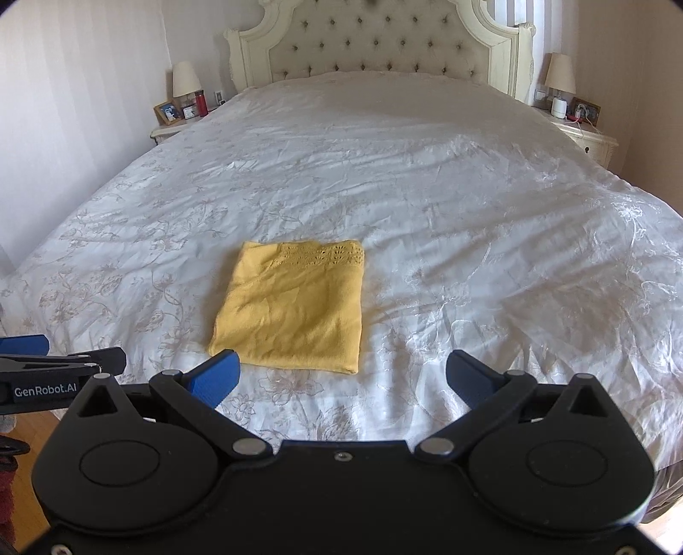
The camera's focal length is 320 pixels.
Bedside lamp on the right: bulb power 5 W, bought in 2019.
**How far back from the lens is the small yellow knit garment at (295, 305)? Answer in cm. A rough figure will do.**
45 cm

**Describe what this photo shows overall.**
A black gripper with its jaws apart is held at the foot of a large bed with a shiny, pale patterned cover, on which a yellow cloth item lies. Behind it are an ornate cream headboard and two nightstands with lamps and framed pictures.

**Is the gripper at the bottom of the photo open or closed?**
The gripper is open, with its two jaws spread apart.

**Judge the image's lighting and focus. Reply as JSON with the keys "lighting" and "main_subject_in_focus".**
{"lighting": "bright indoor light", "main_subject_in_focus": true}

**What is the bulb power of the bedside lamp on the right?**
5 W

